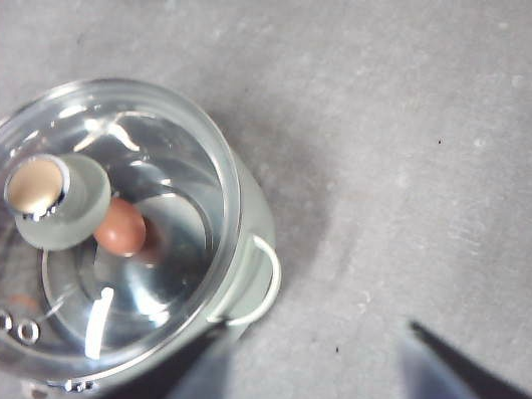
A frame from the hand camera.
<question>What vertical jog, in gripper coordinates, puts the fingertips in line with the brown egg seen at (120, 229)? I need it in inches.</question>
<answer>down: 2.3 in</answer>
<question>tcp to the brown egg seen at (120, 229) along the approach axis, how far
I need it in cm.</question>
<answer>around 24.7 cm</answer>
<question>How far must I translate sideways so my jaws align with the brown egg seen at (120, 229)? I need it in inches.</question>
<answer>left: 6.5 in</answer>
